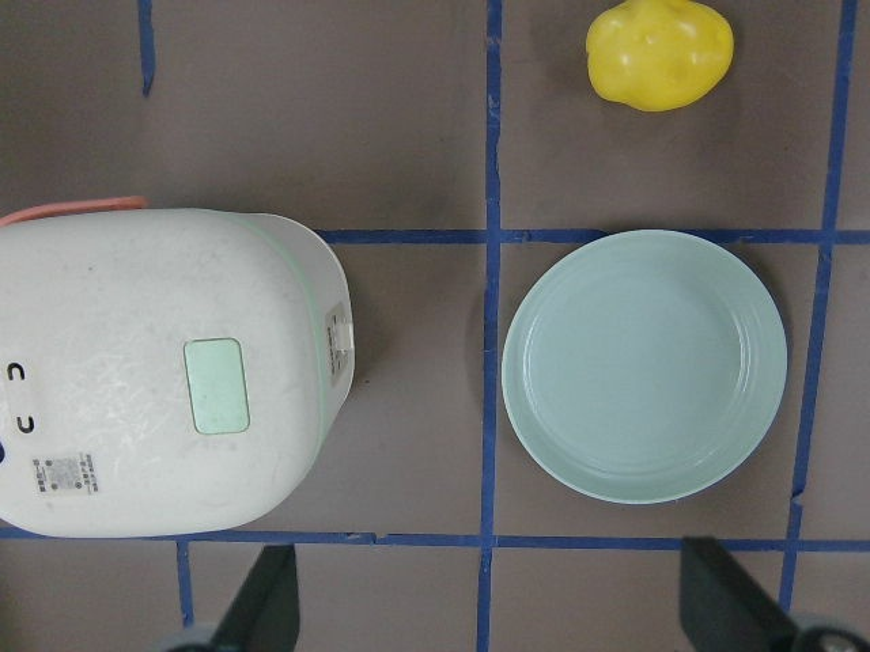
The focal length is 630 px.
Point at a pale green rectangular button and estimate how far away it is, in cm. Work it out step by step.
Pixel: (215, 372)
Edge pixels: (211, 340), (223, 433)
Apparent size = √((223 - 211)² + (433 - 340)²) = 94 px
Actual size ≈ 4.5 cm
Distance from the camera = focal length · actual size / apparent size = 630 · 4.5 / 94 = 30.2 cm
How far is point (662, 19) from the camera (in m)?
0.385
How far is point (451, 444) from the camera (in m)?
0.490
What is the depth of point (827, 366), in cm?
46.9
